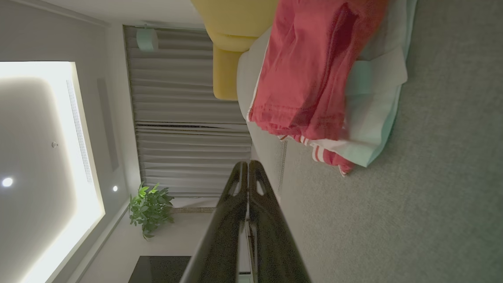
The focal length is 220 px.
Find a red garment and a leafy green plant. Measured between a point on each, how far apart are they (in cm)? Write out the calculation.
Red garment: at (333, 3), depth ≈ 13.6 cm
Leafy green plant: at (150, 205), depth ≈ 328.8 cm
Difference across the image ≈ 176.5 cm
Depth difference = 328.8 - 13.6 = 315.2 cm
Total distance = sqrt(difference across the image^2 + depth difference^2) = sqrt(176.5^2 + 315.2^2) = 361.3 cm
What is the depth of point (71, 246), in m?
2.59
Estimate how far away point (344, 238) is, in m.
0.20
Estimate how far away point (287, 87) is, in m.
0.19
